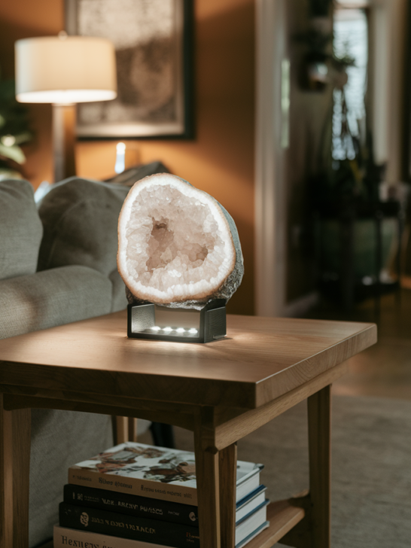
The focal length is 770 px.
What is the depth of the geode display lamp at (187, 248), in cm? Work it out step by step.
Edge pixels: (178, 177), (178, 342)
Physical size ≈ 28.2 cm
Size in pixels = 342 − 177 = 165 px
Distance from the camera = focal length × physical size ÷ size in pixels = 770 × 28.2 ÷ 165 = 131.6 cm
